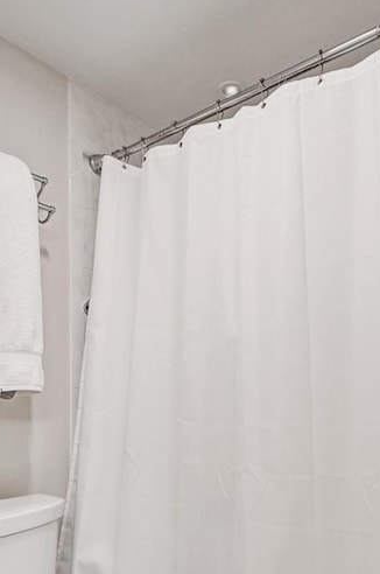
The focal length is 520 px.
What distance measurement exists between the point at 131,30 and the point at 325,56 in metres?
0.62

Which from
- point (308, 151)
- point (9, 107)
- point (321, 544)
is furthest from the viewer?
point (9, 107)

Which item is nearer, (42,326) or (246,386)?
(246,386)

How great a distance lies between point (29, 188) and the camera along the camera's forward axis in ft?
5.09

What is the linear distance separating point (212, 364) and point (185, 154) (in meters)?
0.61

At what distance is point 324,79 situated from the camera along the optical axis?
4.36 feet

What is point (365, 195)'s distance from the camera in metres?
1.20

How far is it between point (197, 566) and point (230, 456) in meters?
0.32

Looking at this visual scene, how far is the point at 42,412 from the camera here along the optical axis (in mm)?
1618

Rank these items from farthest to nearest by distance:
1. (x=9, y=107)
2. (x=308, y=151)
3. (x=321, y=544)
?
(x=9, y=107), (x=308, y=151), (x=321, y=544)

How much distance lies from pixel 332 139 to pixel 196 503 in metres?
0.98

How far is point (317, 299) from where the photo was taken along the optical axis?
48.4 inches

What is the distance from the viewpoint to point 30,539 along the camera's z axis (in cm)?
127

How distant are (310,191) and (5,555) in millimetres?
1161

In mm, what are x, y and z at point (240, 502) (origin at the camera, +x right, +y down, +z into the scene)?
(127, 544, 1233)

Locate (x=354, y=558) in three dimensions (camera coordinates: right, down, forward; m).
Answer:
(0.37, 0.60, 1.04)

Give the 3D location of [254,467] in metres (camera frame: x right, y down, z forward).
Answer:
(0.16, 0.44, 1.21)

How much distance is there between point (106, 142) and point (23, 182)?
516mm

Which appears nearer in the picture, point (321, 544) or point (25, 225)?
point (321, 544)

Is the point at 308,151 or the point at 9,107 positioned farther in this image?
the point at 9,107

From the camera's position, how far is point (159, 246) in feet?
5.28

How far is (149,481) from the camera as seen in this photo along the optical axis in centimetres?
145

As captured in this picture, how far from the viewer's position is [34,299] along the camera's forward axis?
58.5 inches
